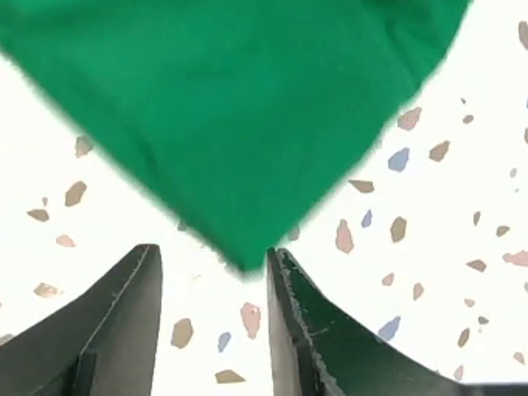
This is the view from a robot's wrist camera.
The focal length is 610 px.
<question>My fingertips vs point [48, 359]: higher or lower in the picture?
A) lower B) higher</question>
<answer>B) higher</answer>
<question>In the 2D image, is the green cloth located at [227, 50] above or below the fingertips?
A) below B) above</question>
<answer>B) above</answer>
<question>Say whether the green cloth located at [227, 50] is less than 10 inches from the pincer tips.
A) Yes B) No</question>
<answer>A) Yes</answer>
